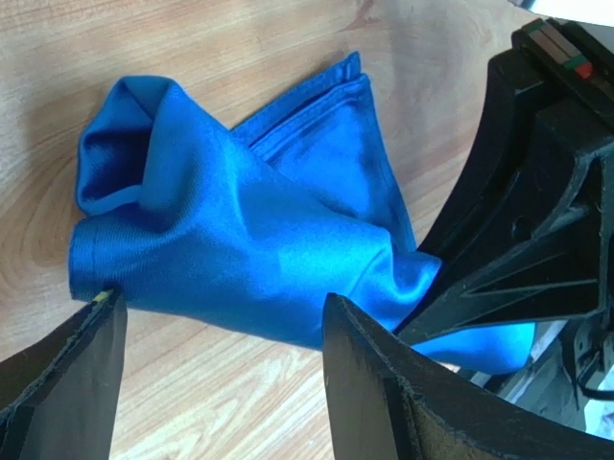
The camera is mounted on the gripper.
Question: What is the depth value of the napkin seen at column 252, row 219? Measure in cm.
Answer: 18.3

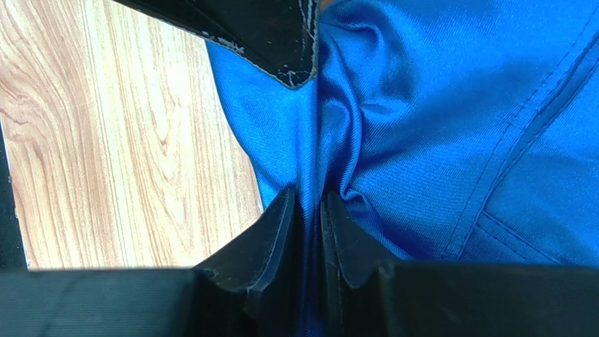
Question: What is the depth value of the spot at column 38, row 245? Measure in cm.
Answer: 18.5

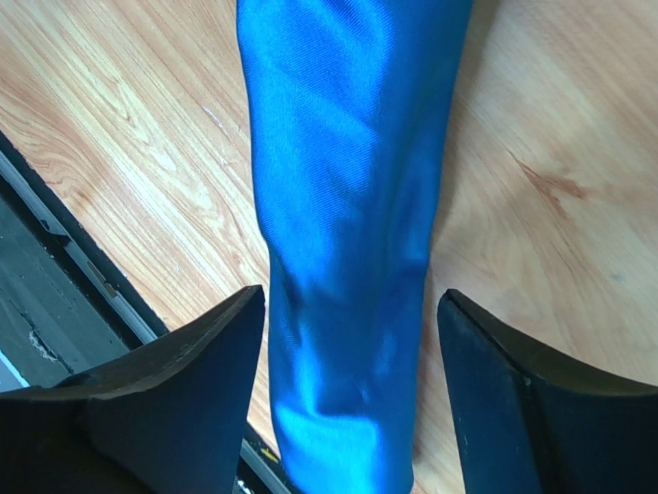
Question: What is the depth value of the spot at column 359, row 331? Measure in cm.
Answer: 15.3

